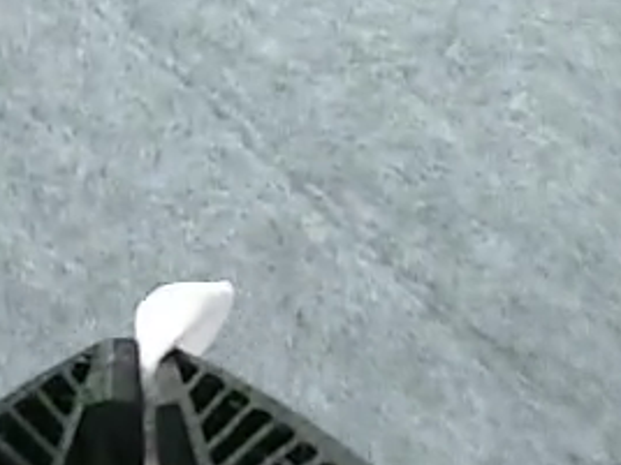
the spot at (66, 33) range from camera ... 37.1cm
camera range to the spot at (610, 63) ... 39.0cm
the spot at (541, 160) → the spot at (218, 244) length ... 11.4cm
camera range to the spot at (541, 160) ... 36.6cm
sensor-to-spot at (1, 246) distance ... 32.8cm
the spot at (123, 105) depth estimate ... 35.9cm
